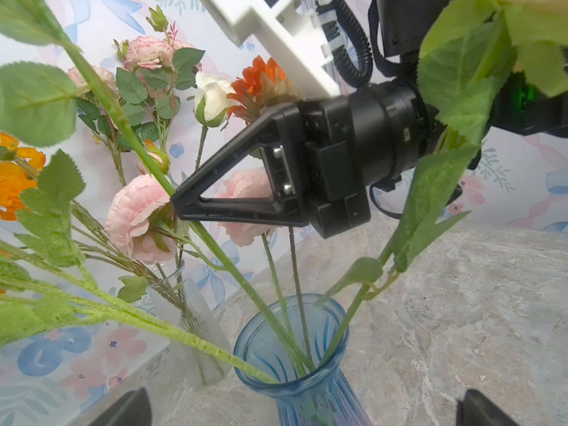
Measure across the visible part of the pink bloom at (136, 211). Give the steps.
True size ≈ 7.0 cm
Endpoints: (133, 179), (143, 262)
Size in pixels = √((143 − 133)² + (262 − 179)²) = 84 px
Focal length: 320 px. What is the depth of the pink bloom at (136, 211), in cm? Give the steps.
Distance from the camera = focal length × true size / size in pixels = 320 × 7.0 / 84 = 26.7 cm
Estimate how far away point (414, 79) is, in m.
0.20
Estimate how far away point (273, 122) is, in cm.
17.8
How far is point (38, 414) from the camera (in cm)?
55.6
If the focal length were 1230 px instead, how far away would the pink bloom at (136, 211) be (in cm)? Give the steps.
Distance from the camera = focal length × true size / size in pixels = 1230 × 7.0 / 84 = 102.5 cm
